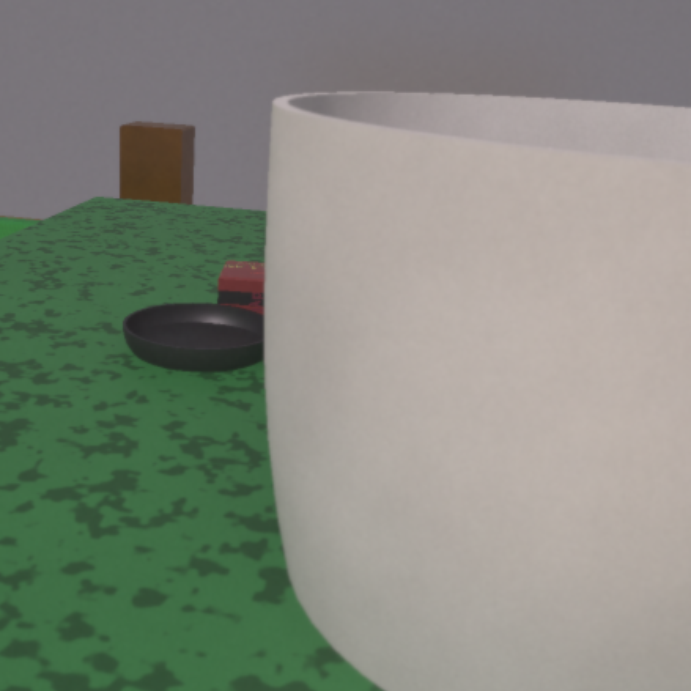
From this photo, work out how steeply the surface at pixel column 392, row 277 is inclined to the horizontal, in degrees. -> around 89 deg
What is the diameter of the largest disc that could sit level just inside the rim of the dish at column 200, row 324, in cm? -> around 5.1 cm
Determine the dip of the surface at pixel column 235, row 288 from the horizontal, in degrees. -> around 90 deg
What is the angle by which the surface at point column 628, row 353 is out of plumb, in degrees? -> around 1 deg
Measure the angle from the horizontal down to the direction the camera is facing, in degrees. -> around 18 deg
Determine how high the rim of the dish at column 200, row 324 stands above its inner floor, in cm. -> around 0.7 cm
